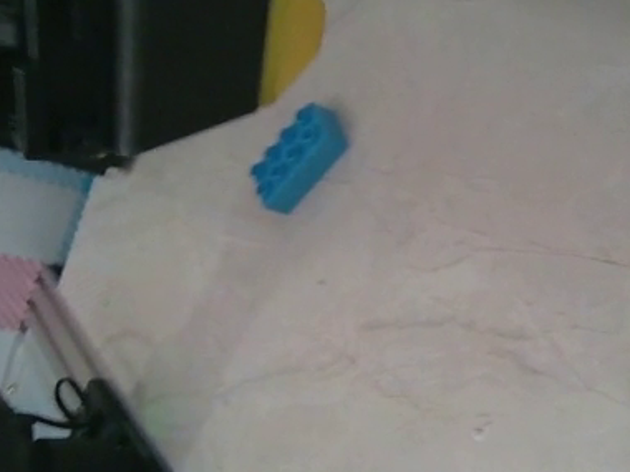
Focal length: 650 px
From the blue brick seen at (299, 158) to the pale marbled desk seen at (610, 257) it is 19.4 cm.
